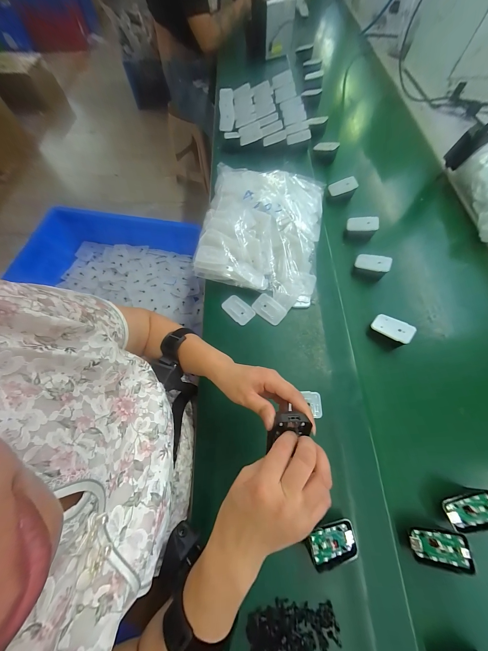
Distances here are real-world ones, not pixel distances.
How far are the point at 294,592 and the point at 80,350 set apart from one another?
421 millimetres

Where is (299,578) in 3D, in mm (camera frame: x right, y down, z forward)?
(79, 358, 316)

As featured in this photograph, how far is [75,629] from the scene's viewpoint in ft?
0.530

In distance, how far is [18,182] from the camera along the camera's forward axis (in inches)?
51.19

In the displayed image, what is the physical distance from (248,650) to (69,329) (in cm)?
44.8

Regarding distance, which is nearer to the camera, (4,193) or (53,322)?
(53,322)

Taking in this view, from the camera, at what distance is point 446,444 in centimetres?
57.9

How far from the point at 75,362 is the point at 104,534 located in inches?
5.92

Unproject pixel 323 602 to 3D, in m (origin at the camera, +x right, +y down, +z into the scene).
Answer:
(0.107, 0.374, 0.302)

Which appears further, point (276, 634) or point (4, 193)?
point (4, 193)

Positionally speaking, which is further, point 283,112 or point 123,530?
point 283,112

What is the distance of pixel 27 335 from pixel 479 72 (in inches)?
48.19

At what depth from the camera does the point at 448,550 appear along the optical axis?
0.300 m

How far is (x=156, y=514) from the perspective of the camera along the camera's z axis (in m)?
0.220

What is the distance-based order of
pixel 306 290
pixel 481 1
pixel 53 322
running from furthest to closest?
pixel 481 1 > pixel 306 290 > pixel 53 322

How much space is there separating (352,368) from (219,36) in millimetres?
1059

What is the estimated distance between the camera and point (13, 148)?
4.056ft

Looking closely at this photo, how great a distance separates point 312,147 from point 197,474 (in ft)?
2.796

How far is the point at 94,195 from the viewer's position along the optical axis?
154.4cm

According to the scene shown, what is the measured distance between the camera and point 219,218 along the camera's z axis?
0.475 m

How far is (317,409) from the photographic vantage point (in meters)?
0.390

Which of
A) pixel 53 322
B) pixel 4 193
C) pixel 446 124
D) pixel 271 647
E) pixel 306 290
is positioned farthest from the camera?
pixel 4 193

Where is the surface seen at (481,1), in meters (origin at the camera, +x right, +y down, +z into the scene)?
(0.586, -0.799, 0.552)
